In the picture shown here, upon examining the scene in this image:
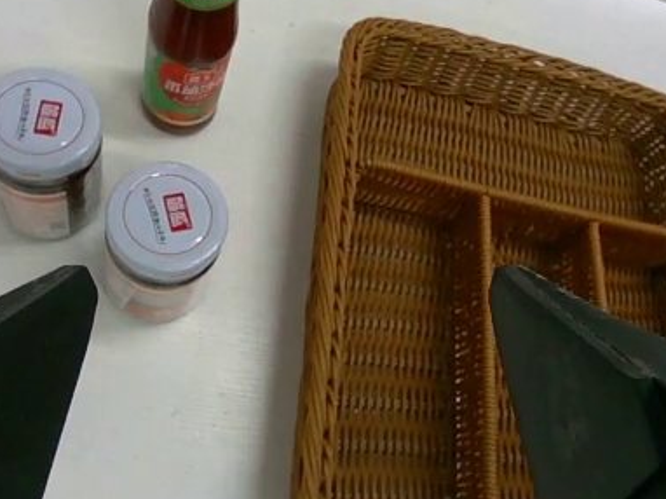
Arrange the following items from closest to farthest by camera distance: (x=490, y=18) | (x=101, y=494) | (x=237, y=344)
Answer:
1. (x=101, y=494)
2. (x=237, y=344)
3. (x=490, y=18)

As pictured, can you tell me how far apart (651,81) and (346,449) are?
0.457m

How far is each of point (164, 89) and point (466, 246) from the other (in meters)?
0.220

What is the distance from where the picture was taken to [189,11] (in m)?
0.355

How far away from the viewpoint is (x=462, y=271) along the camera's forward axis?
45.5 cm

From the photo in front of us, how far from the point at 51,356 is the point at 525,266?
1.385 ft

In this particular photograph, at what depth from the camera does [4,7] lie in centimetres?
45.9

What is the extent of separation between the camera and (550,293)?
12.2 cm

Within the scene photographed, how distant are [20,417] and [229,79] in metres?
0.408

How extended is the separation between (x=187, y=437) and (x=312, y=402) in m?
0.083

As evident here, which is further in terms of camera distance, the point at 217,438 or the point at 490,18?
the point at 490,18

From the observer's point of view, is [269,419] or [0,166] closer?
[0,166]

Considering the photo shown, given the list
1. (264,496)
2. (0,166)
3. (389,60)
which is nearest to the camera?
(0,166)

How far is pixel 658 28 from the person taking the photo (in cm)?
66.8

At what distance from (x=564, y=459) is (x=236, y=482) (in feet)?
1.035

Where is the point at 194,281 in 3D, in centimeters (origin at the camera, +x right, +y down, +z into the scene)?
(-7.4, 1.7, 36.3)

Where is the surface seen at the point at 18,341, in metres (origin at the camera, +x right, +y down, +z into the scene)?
(-0.053, 0.015, 0.113)

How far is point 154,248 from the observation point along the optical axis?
0.332 metres

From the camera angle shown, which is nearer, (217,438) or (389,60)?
(217,438)

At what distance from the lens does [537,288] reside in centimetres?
12.6

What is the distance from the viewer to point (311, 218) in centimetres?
47.2

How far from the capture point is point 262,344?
1.409ft

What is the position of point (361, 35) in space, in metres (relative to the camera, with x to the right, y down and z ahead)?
(0.020, -0.148, 0.465)
